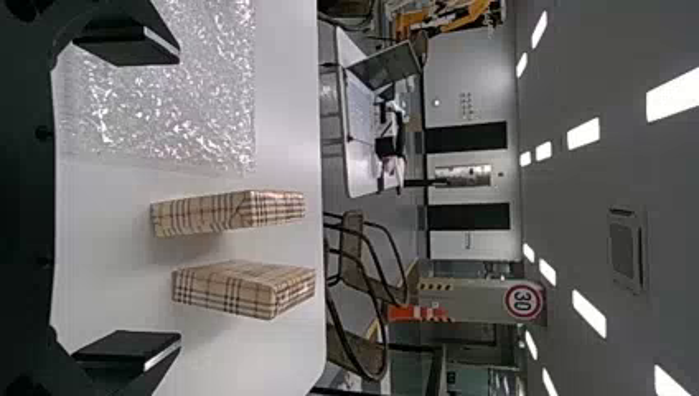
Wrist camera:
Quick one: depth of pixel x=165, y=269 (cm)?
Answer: About 33.2 cm
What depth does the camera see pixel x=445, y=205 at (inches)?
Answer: About 349.2 in
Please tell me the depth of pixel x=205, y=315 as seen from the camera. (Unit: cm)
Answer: About 38.1 cm
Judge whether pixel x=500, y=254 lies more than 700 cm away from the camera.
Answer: Yes
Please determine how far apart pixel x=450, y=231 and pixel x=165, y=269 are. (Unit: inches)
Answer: About 353.0 in
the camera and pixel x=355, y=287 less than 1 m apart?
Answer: No
